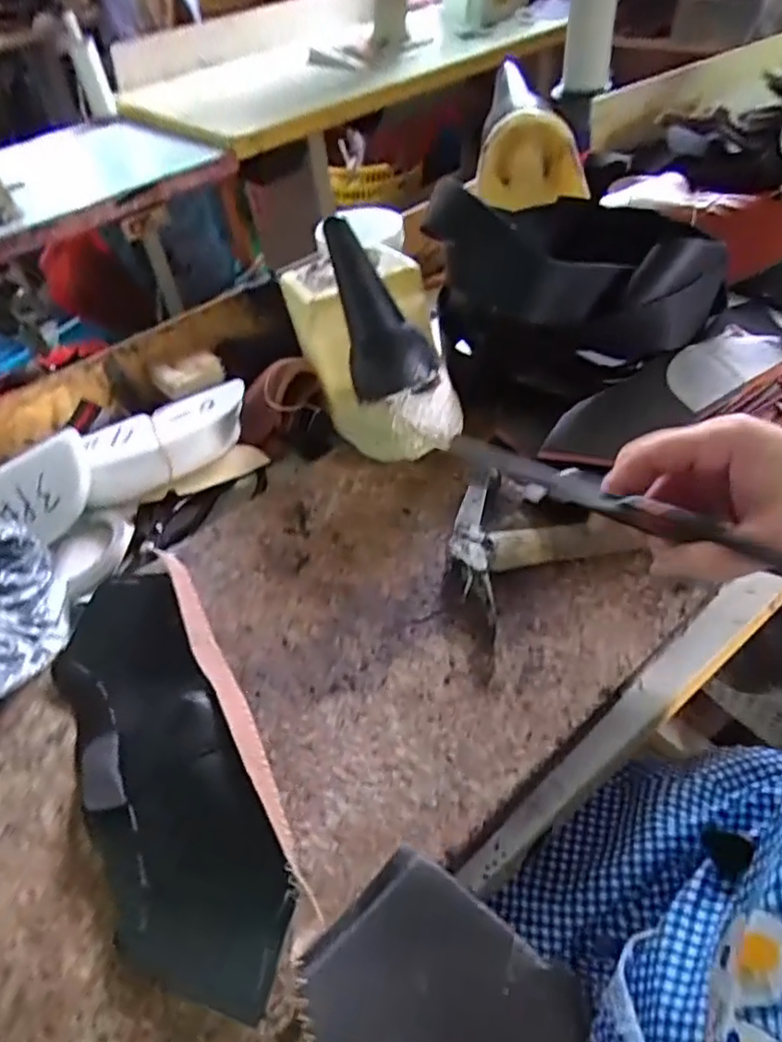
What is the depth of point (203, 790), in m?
0.348
